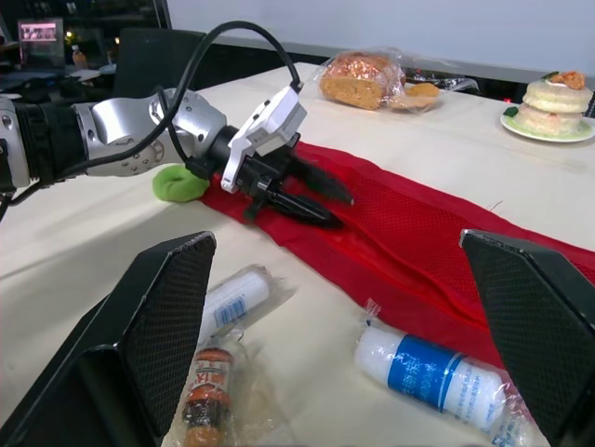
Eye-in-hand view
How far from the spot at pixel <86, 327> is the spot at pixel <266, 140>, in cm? 27 cm.
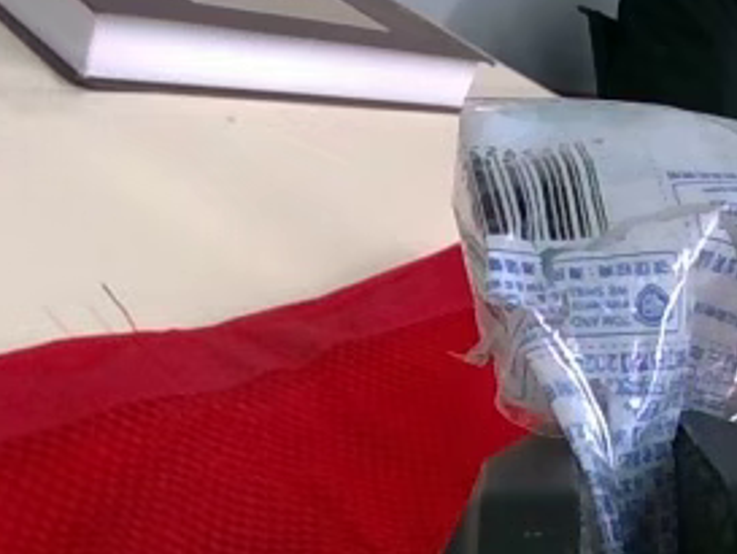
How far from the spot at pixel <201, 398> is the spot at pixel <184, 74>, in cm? 28 cm.
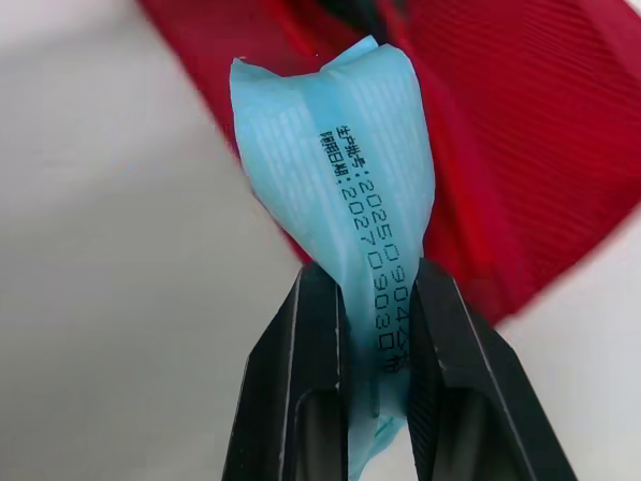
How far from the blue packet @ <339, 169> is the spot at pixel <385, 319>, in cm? 3 cm.
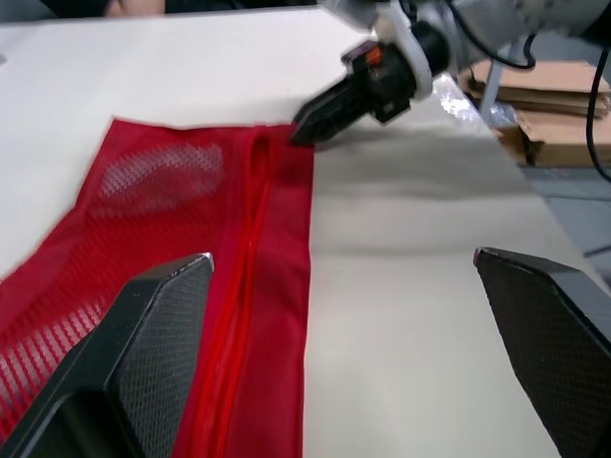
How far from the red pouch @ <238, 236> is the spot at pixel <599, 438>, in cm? 21 cm.
